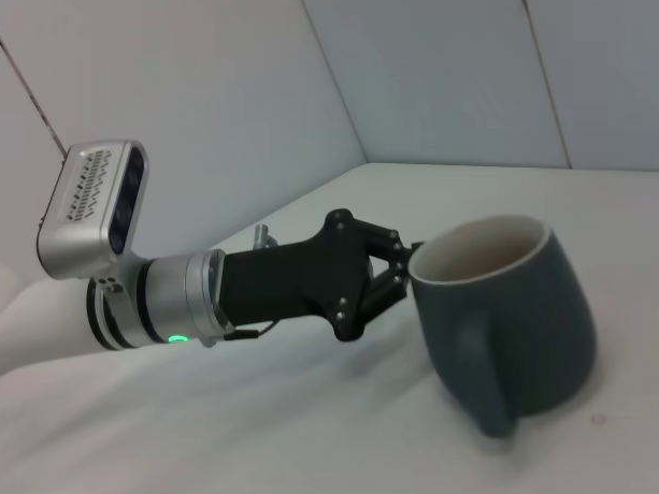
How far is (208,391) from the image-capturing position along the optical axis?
518mm

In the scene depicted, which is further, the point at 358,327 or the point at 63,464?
the point at 63,464

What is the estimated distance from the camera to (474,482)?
32.4 cm

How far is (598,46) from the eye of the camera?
546 millimetres

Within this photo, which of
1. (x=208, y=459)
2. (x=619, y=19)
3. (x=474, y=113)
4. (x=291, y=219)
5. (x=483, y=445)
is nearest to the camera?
(x=483, y=445)

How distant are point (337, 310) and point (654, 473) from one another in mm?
176

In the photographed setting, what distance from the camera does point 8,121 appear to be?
2.505ft

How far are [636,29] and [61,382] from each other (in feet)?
1.989

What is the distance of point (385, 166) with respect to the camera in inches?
36.17

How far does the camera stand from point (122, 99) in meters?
0.817

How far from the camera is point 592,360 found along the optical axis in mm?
354

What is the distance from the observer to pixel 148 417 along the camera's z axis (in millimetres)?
518

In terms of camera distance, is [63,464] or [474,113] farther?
[474,113]

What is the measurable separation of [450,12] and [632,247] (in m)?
0.326

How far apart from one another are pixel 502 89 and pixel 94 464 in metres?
0.506

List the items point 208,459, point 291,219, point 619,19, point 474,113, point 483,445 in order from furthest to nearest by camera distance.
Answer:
1. point 291,219
2. point 474,113
3. point 619,19
4. point 208,459
5. point 483,445

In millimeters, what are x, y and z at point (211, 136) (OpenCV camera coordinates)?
(-158, -148, 876)

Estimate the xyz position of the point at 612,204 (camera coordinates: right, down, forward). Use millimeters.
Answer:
(235, -35, 542)

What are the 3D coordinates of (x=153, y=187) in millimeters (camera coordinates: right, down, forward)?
(-229, -78, 852)

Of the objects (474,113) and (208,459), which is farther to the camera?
(474,113)

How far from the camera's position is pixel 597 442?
0.317m

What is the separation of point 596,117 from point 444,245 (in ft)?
0.959

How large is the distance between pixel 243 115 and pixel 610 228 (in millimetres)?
537
